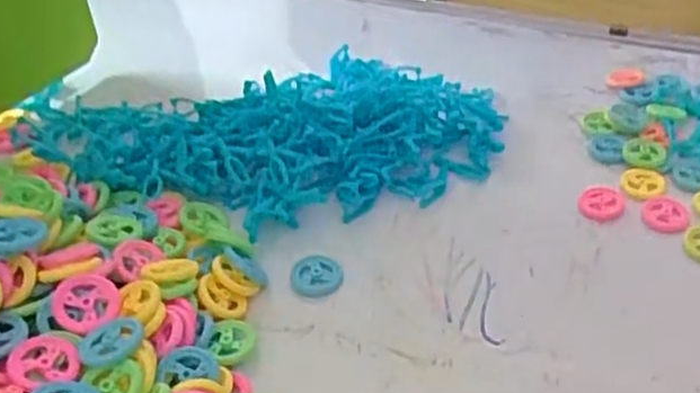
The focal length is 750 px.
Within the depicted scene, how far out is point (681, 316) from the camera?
0.40m

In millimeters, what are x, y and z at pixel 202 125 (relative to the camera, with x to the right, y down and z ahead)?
(-98, -47, 528)

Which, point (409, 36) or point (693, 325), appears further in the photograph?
point (409, 36)

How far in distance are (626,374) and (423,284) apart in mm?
126

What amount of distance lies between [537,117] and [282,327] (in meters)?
0.27

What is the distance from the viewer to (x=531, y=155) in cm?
52.7

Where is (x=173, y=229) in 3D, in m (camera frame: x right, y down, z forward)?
(-0.107, 0.021, 0.476)

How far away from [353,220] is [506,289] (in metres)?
0.11

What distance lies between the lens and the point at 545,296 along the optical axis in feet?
1.39

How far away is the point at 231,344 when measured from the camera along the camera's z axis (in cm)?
39.9

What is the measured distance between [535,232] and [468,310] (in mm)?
90

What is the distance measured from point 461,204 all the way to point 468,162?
0.04 meters

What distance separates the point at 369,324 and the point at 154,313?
0.11 m

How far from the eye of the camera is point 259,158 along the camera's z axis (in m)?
0.51

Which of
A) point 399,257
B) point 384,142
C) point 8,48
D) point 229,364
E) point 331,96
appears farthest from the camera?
point 8,48

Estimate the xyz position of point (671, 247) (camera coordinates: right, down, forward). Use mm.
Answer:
(200, 31, 447)

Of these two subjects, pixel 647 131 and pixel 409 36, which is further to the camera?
pixel 409 36

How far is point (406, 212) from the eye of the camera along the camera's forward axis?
0.49 meters

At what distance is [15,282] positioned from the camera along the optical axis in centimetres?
39.2

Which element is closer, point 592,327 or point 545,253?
point 592,327

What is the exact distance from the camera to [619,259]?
17.50 inches

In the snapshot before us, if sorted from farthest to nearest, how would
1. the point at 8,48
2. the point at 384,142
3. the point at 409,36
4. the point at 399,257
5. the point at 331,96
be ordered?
the point at 409,36 → the point at 8,48 → the point at 331,96 → the point at 384,142 → the point at 399,257

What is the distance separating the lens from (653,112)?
1.799 feet
